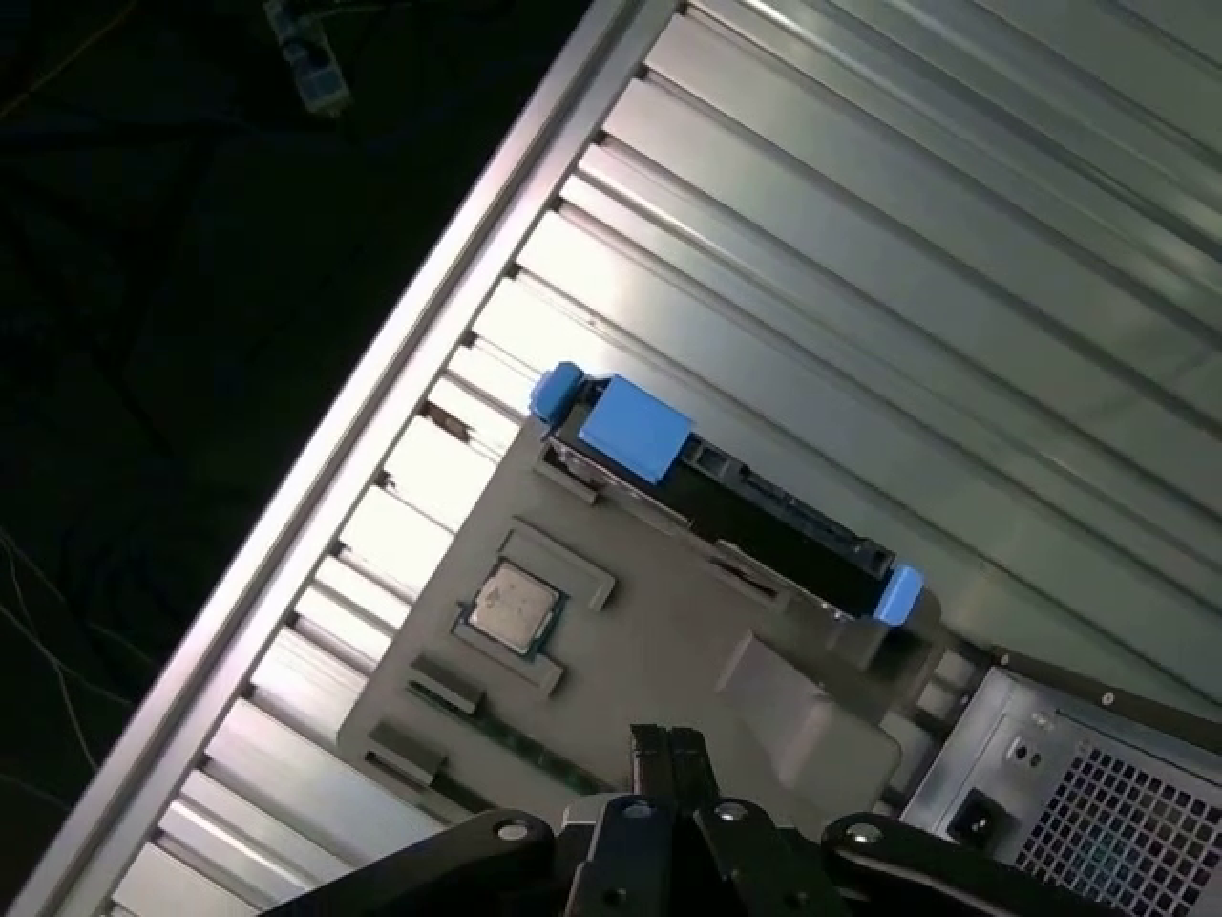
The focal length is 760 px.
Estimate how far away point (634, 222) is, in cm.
37.2
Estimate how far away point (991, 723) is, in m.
0.352
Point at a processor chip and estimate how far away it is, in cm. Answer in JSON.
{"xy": [516, 602], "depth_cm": 34.7}
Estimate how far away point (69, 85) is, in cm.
115.8
